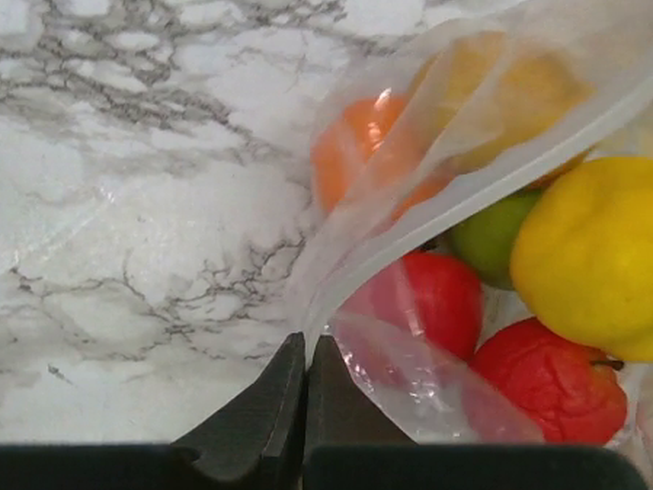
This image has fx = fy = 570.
Operator: camera to point (87, 471) distance pls
Report lengths in mm.
Robot: 32
Operator: Roughly how far is point (215, 162) from point (77, 127) in the actual scene in mm?
Robot: 71
Operator: What's the camera depth reading for point (32, 19) in mm?
Robot: 297
Operator: Using depth, how far is point (242, 66) from point (32, 19) in mm?
Robot: 107
Operator: how far away is point (215, 162) from the camera in this shot
Report lengths in mm.
Robot: 309
